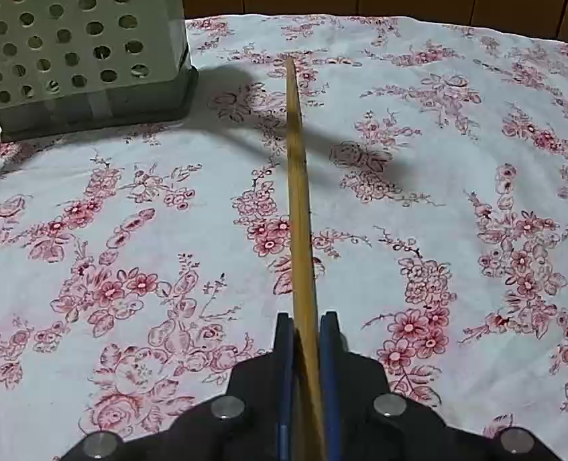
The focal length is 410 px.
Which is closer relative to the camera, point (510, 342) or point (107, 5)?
point (510, 342)

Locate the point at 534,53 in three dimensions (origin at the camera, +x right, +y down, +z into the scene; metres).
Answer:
(0.214, -0.154, 0.284)

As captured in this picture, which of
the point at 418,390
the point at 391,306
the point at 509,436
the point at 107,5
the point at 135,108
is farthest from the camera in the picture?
the point at 135,108

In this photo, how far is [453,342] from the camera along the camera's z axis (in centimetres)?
12.8

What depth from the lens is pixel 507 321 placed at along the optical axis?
13.1 centimetres

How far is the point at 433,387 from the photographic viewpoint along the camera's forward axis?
0.389 feet

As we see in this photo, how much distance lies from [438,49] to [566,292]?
211mm

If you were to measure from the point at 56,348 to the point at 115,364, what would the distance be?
0.03 meters

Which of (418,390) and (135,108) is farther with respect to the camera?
(135,108)

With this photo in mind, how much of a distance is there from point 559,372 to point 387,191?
0.345 feet

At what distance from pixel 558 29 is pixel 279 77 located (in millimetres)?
1575

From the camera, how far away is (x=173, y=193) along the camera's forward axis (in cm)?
17.9

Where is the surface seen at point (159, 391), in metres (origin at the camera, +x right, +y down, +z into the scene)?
(-0.040, 0.052, 0.122)

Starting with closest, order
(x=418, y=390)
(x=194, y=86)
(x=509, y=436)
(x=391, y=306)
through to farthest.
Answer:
1. (x=509, y=436)
2. (x=418, y=390)
3. (x=391, y=306)
4. (x=194, y=86)

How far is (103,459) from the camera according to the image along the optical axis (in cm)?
5.8

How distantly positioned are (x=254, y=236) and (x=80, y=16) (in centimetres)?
13.9

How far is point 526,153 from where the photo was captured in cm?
19.5

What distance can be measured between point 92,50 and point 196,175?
0.09 metres

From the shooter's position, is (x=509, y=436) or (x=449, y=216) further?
(x=449, y=216)

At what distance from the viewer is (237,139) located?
0.665ft

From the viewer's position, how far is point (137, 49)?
0.19 metres

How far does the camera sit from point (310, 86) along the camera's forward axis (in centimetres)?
23.4

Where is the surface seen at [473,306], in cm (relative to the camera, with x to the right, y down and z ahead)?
(6.8, 2.8, 13.7)
